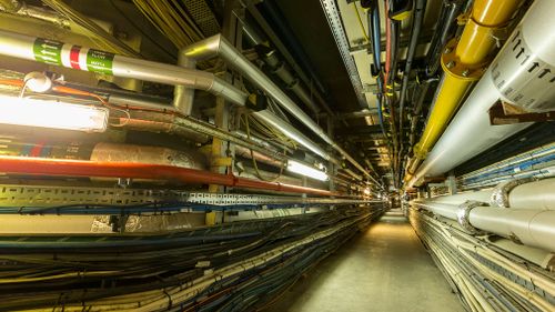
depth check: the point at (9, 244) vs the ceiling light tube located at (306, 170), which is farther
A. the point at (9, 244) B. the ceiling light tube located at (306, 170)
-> B. the ceiling light tube located at (306, 170)
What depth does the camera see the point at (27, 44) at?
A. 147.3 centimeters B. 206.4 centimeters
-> A. 147.3 centimeters
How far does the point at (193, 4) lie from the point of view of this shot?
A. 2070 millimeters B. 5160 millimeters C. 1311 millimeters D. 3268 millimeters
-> A. 2070 millimeters
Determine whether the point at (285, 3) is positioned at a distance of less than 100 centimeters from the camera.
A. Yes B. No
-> B. No
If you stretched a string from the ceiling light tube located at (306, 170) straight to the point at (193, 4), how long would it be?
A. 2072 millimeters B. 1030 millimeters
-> A. 2072 millimeters
